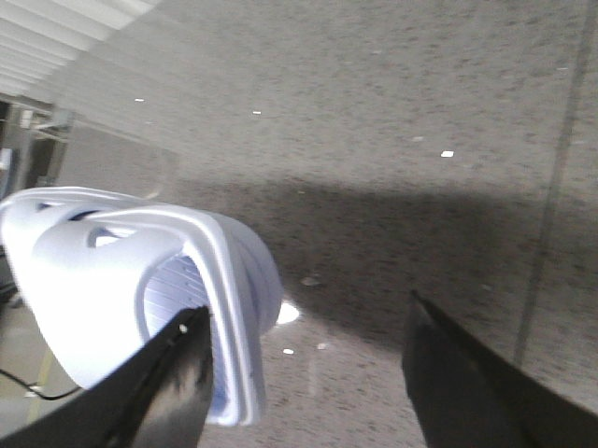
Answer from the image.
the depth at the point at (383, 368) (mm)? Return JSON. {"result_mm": 302}
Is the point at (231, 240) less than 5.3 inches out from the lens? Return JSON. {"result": false}
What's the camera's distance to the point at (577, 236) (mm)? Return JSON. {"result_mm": 235}
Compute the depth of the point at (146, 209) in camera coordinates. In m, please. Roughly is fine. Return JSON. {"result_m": 0.22}
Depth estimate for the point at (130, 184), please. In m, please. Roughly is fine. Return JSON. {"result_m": 0.73}
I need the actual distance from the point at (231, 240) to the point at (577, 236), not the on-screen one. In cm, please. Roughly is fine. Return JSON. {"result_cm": 18}
